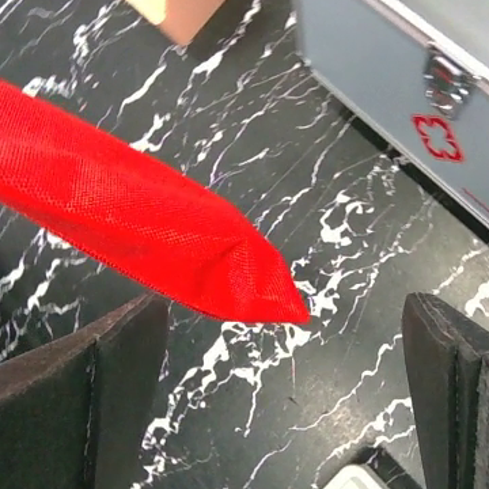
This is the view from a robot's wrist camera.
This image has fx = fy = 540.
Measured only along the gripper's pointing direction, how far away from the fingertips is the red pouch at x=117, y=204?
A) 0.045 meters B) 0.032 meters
B
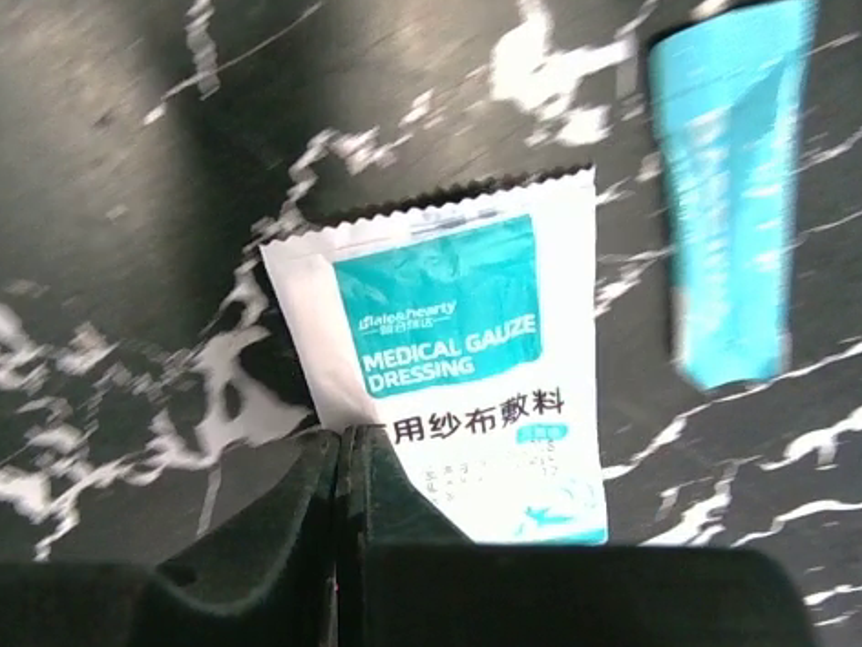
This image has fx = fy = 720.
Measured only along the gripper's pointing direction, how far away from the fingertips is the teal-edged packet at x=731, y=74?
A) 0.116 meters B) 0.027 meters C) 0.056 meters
B
